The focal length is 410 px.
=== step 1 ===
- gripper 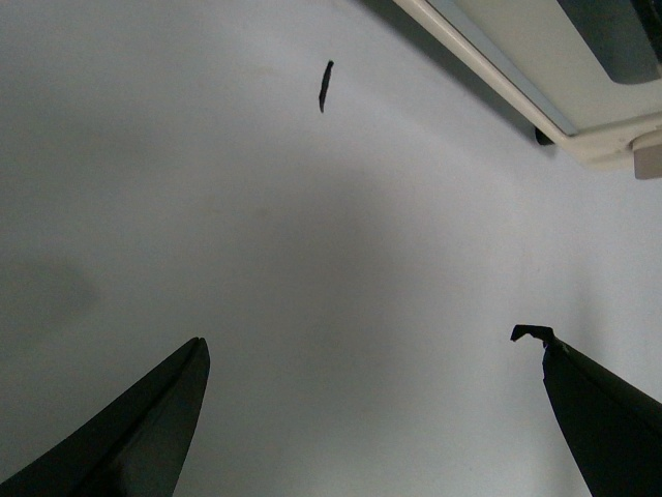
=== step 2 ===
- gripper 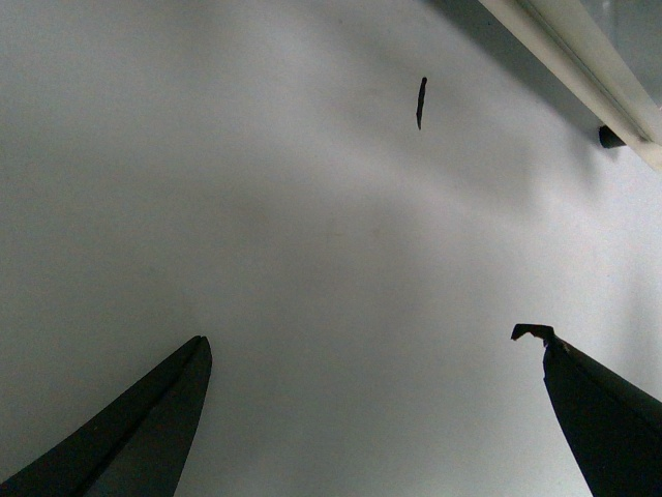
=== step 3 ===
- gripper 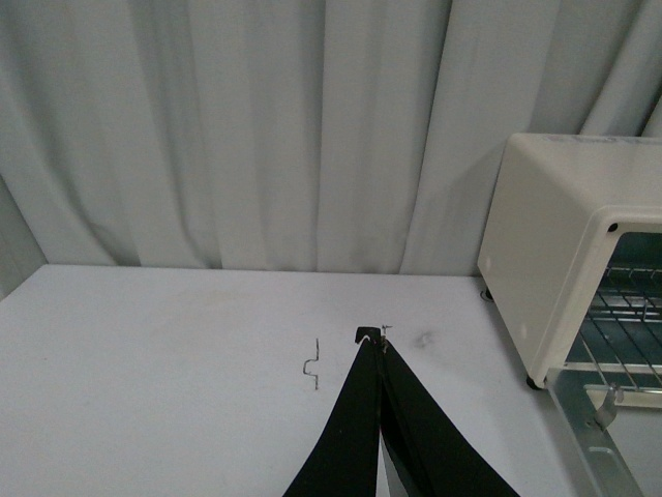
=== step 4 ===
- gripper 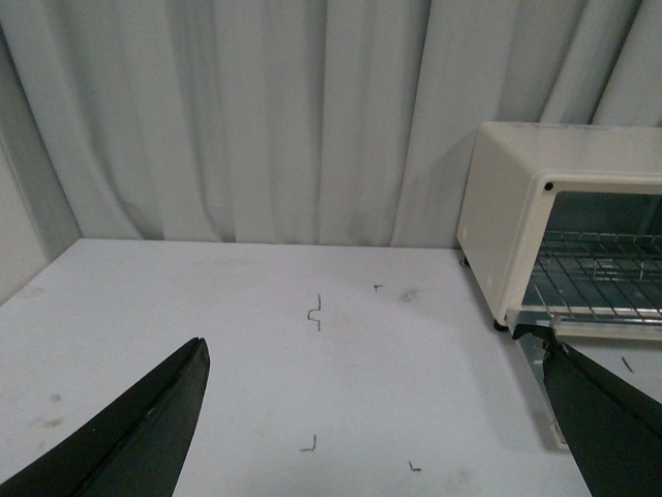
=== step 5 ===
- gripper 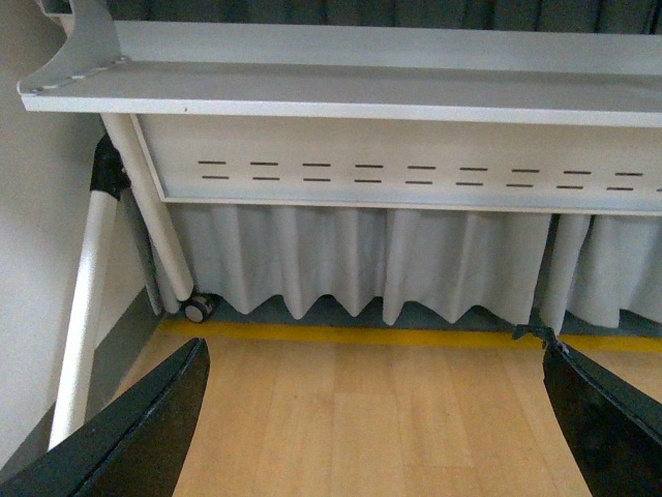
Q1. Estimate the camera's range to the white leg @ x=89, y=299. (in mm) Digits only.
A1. 578

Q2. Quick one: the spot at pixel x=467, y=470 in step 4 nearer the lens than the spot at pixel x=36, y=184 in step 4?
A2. yes

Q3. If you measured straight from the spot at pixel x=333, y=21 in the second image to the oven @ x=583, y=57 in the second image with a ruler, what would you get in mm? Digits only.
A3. 112

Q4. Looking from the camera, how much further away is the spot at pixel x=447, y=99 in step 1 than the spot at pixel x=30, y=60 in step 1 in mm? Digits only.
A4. 118

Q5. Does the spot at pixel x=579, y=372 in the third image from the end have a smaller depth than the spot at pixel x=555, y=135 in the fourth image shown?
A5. yes

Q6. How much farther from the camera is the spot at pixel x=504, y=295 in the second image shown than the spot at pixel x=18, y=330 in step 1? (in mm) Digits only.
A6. 95

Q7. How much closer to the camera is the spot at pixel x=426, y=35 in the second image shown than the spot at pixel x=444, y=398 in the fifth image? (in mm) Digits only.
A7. 614

